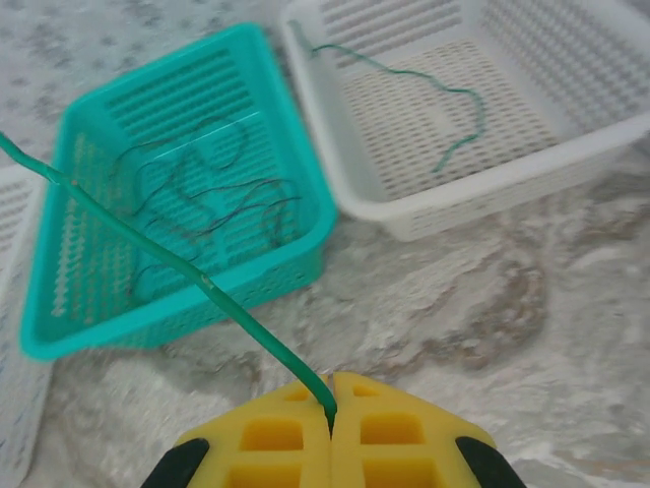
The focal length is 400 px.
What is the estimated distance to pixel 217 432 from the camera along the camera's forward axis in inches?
2.60

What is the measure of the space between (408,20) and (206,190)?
0.328m

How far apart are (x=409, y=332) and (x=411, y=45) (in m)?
0.379

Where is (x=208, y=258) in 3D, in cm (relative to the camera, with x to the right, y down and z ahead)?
(-12.6, 1.5, 42.4)

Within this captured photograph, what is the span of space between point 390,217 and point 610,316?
7.32 inches

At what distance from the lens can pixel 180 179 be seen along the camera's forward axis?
506mm

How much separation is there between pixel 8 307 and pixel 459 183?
37.5 cm

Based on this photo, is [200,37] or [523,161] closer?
[523,161]

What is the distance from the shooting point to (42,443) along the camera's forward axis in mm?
364

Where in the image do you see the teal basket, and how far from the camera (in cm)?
(90, 306), 35.8 cm

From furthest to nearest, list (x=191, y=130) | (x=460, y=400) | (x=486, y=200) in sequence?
1. (x=191, y=130)
2. (x=486, y=200)
3. (x=460, y=400)

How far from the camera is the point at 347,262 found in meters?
0.379

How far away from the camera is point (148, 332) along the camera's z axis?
331 millimetres

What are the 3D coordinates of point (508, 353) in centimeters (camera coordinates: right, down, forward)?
(13.8, 8.3, 29.9)

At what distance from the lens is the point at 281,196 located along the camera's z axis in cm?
44.2

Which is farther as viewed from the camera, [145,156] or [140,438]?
[145,156]

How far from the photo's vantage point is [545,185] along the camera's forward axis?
12.70 inches

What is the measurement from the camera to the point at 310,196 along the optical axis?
0.321m

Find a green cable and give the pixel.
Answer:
(254, 330)
